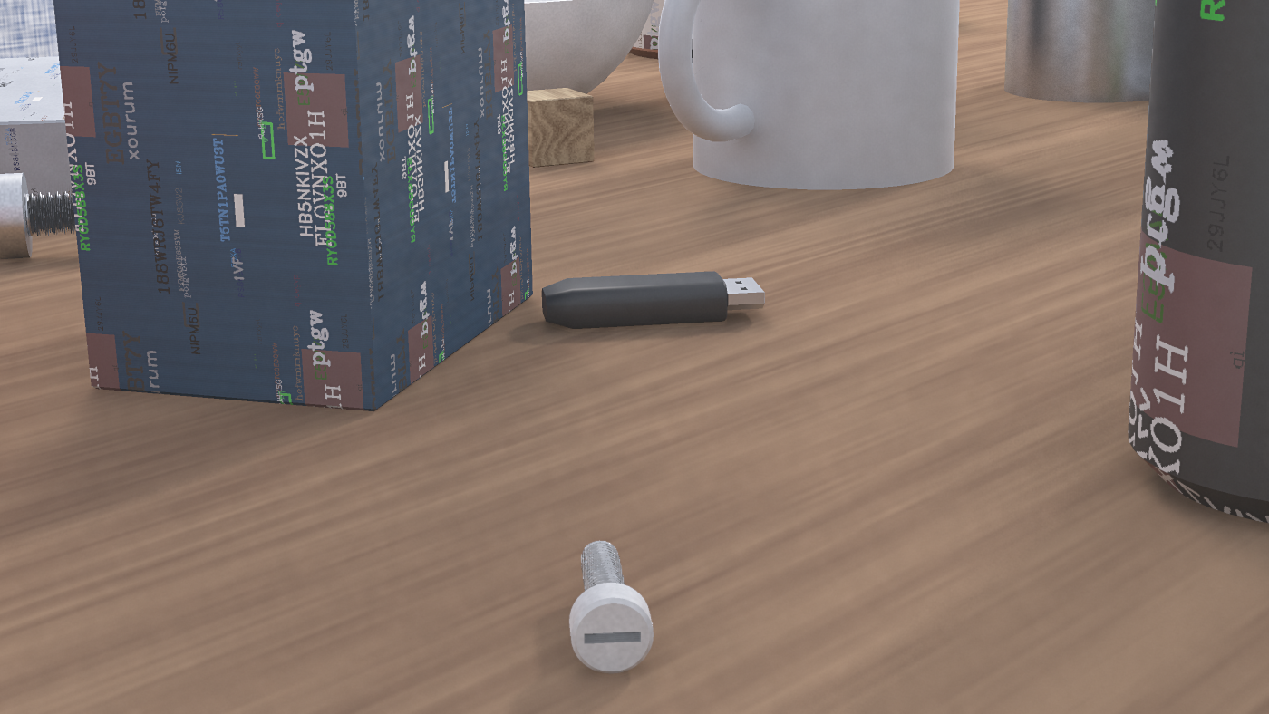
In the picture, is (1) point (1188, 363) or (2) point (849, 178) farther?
(2) point (849, 178)

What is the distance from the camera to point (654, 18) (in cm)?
87.8

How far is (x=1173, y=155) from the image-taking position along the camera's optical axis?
308mm

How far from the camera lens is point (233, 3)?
0.359 metres

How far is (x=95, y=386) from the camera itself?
392mm

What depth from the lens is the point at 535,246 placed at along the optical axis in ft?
1.691

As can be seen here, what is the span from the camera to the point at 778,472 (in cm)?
33.9

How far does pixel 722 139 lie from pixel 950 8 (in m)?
0.084

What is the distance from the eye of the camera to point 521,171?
44.7 centimetres

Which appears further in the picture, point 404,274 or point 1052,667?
point 404,274

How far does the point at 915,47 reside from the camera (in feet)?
1.902

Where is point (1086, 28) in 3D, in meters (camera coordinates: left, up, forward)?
(-0.176, 0.128, 0.736)

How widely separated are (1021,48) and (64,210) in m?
0.406

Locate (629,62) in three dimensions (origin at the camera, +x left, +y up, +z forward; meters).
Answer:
(0.002, 0.138, 0.879)

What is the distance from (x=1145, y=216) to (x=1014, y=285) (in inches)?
5.73

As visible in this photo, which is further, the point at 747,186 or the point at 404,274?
the point at 747,186

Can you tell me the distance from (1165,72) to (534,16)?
0.386 m
